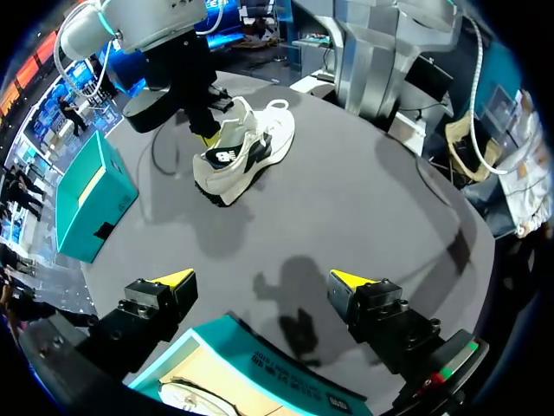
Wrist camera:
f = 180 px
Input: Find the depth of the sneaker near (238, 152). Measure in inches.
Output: Somewhere near 14.2 in.
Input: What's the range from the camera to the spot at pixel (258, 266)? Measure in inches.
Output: It's roughly 12.9 in from the lens.
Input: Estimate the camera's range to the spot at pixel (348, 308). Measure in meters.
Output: Maybe 0.080 m.
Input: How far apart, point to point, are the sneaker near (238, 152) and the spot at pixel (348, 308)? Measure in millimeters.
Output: Looks like 342 mm.
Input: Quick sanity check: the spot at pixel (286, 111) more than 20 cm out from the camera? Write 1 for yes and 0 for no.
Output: 1
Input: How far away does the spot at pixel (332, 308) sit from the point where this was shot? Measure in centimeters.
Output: 28.1 cm or so.
